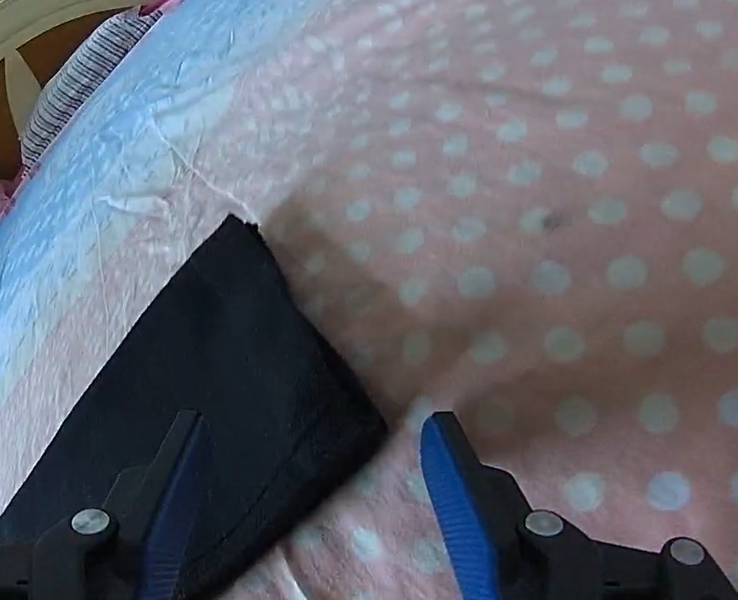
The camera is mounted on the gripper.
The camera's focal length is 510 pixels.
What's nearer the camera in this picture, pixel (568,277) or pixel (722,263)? Pixel (722,263).
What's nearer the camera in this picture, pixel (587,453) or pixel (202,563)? Pixel (587,453).
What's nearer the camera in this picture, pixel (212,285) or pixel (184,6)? Pixel (212,285).
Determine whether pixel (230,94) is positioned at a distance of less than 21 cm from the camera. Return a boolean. False
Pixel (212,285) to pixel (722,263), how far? Approx. 18.8 cm.
